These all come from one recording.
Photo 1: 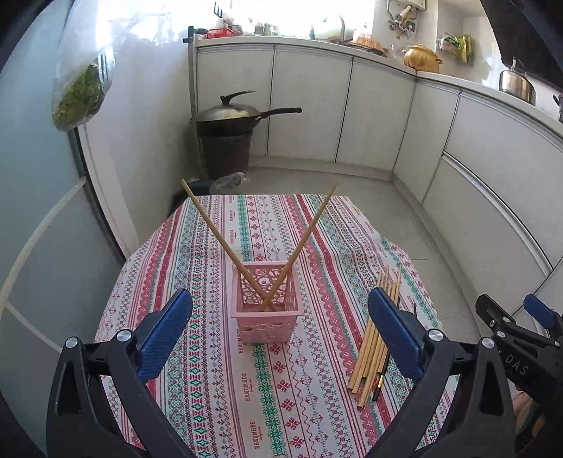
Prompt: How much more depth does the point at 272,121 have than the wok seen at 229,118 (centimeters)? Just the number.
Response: 30.4

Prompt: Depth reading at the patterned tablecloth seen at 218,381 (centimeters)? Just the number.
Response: 23.2

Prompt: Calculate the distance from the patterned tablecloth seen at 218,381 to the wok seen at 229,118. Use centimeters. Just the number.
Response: 85.7

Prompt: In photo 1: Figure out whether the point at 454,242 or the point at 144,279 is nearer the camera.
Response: point at 144,279

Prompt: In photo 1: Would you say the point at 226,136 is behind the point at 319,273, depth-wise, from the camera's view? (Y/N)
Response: Y.

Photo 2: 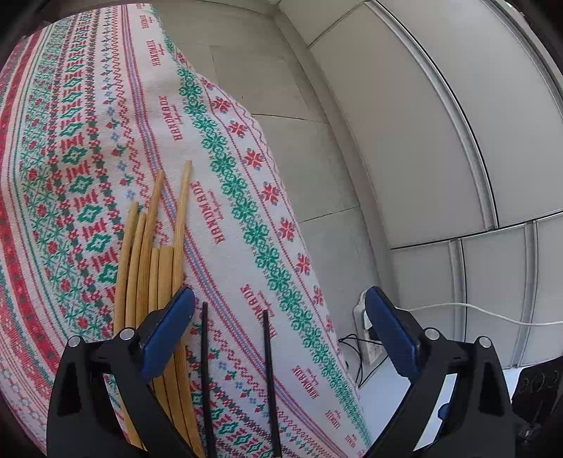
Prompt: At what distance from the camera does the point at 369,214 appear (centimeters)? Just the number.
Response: 63.0

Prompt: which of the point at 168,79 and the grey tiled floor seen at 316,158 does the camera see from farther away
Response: grey tiled floor seen at 316,158

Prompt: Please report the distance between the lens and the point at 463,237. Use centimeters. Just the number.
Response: 38.2

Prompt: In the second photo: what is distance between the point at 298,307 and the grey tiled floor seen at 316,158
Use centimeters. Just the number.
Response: 52.5

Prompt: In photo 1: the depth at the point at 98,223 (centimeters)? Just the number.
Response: 31.7

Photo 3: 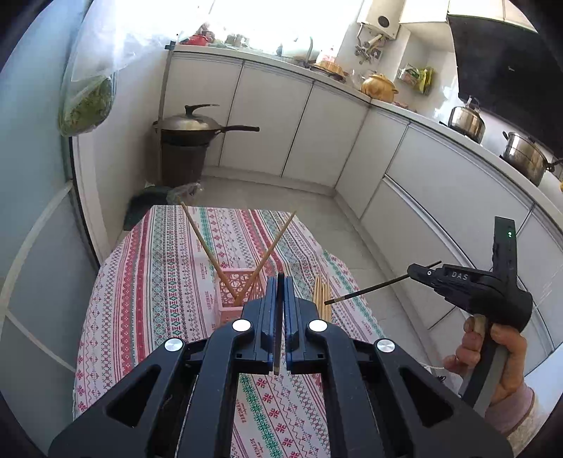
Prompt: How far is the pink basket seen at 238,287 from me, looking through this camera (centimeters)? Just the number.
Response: 34.9

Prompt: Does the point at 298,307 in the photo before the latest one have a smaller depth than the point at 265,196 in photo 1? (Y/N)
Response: Y.

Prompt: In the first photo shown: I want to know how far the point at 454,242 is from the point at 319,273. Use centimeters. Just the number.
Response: 75.8

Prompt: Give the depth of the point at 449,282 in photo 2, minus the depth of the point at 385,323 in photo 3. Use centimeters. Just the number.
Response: -35.6

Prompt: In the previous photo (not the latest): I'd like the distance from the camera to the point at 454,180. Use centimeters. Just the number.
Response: 37.3

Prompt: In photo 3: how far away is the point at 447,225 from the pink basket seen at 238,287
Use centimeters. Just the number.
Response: 80.9

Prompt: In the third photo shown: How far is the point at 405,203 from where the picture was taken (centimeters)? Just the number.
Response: 90.4

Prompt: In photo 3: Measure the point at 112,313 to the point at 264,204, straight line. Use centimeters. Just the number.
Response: 102.6

